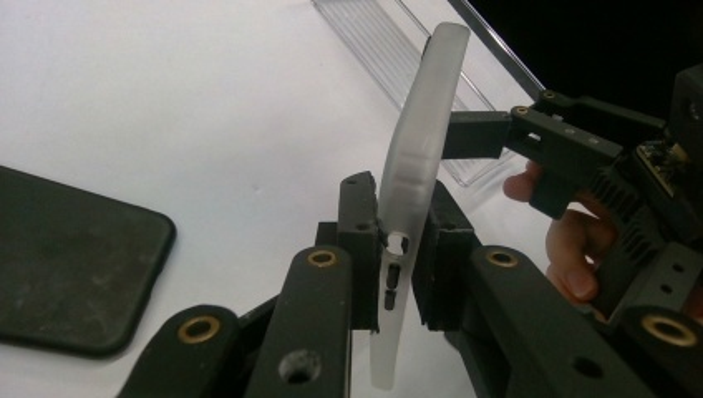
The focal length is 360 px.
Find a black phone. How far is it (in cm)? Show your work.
Location: (72, 267)
Edge pixels: (45, 345), (90, 192)
Size in pixels = sqrt((90 - 45)^2 + (345 - 192)^2) = 159 px
Real size ≈ 7.6 cm
Depth = focal length * real size / size in pixels = 360 * 7.6 / 159 = 17.2 cm
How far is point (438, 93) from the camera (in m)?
0.088
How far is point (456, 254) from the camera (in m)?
0.079
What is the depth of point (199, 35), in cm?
28.8
